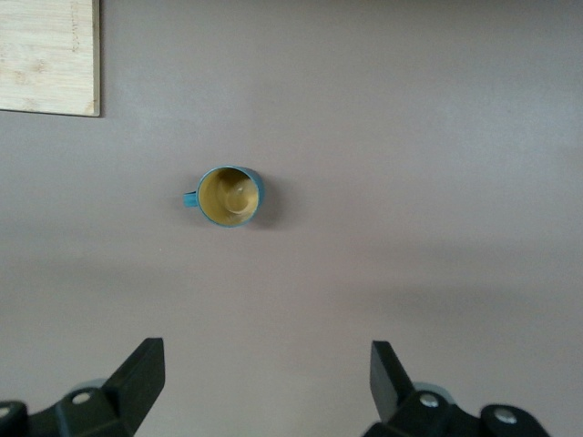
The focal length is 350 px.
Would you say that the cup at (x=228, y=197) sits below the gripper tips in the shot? no
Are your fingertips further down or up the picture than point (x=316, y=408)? up
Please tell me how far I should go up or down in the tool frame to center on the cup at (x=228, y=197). up 50 mm
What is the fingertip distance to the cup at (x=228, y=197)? 414 mm
